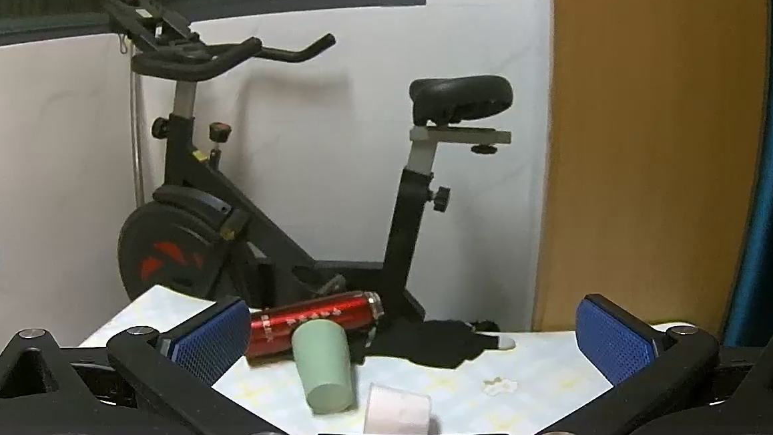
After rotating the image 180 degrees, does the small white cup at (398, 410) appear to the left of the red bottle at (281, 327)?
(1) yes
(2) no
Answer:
1
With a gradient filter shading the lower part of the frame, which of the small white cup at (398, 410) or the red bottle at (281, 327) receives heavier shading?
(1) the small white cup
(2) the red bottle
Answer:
1
